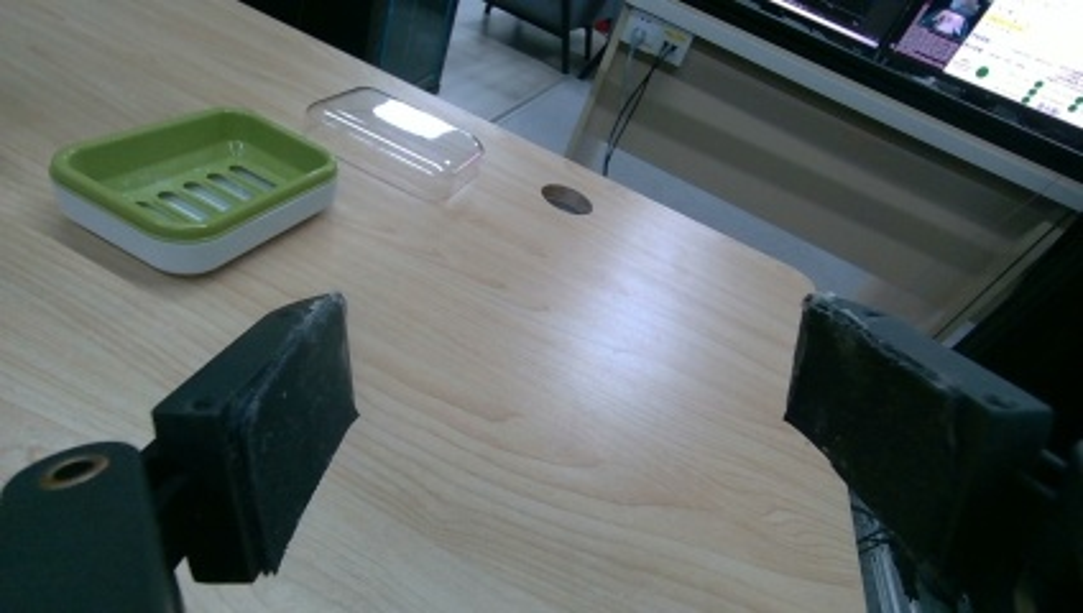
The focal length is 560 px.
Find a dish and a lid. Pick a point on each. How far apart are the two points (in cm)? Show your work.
Dish: at (192, 180), depth ≈ 33.9 cm
Lid: at (394, 136), depth ≈ 44.7 cm
Offset in the image plane ≈ 11.3 cm
Depth offset = 44.7 − 33.9 = 10.8 cm
Total distance = √(offset in the image plane² + depth offset²) = √(11.3² + 10.8²) = 15.6 cm
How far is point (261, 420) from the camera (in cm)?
6.4
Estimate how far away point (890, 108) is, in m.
1.191
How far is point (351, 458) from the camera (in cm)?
24.0
